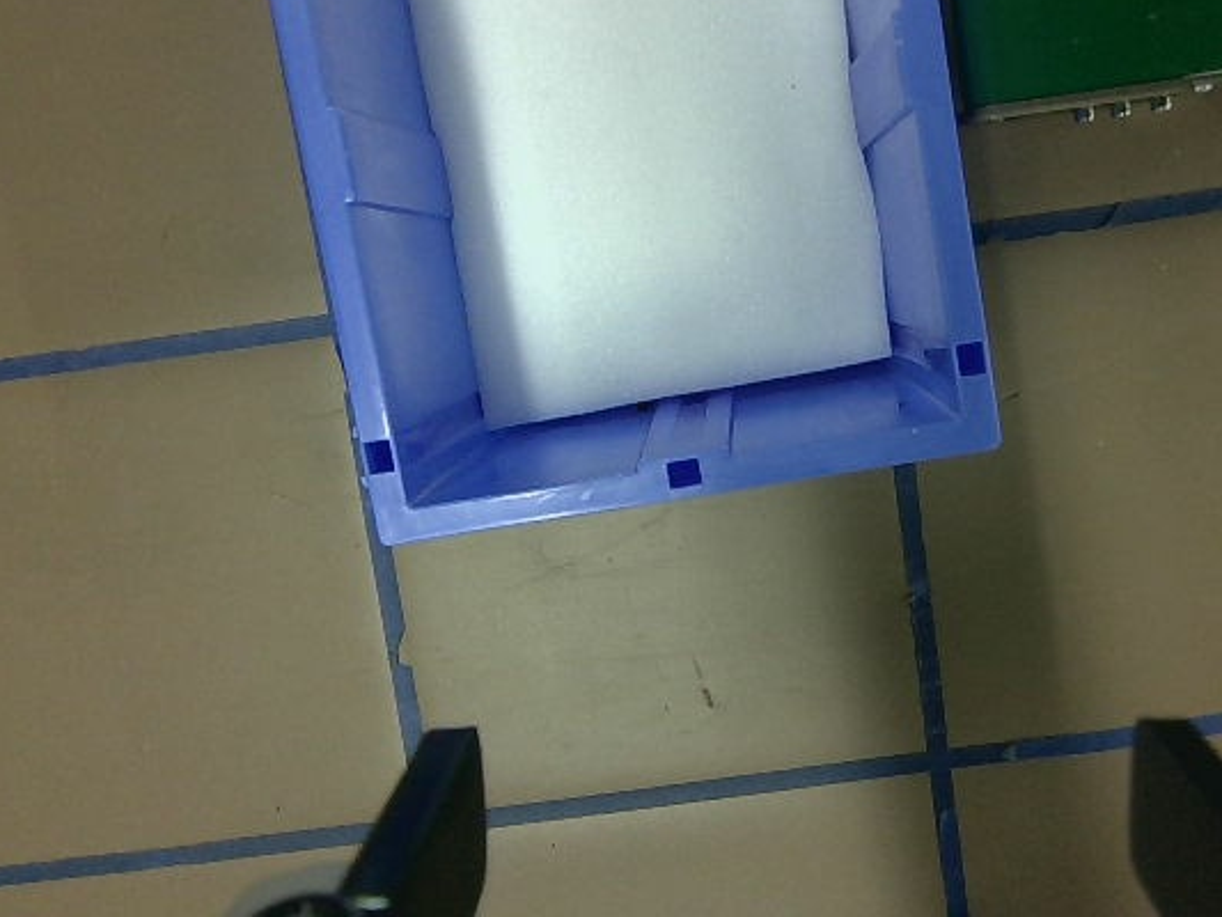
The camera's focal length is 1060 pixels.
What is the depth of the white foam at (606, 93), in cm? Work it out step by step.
Real size ~ 17.6 cm
Endpoints: (433, 123), (845, 54)
Apparent size = sqrt((845 - 433)**2 + (123 - 54)**2) = 418 px
Depth = focal length * real size / apparent size = 1060 * 17.6 / 418 = 44.6 cm
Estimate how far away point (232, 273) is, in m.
0.492
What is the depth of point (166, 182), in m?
0.486
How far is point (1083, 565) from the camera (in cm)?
50.6
